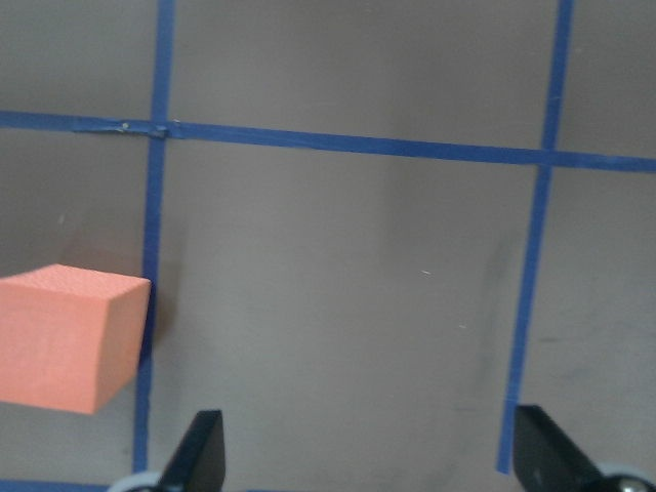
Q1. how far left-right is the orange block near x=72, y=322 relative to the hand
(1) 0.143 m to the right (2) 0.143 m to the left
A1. 2

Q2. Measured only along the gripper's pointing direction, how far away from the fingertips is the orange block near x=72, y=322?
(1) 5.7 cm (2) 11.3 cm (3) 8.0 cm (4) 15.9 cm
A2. 3

